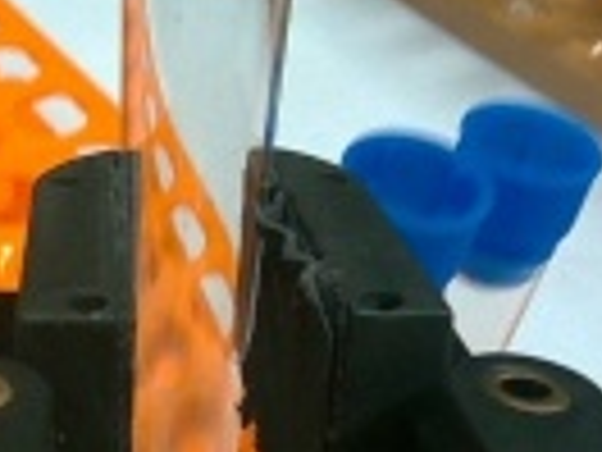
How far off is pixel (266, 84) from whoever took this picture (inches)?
2.8 in
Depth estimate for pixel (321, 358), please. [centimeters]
7.7 cm
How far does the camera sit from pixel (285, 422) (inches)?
3.3 in
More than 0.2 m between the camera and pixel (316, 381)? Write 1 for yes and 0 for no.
0
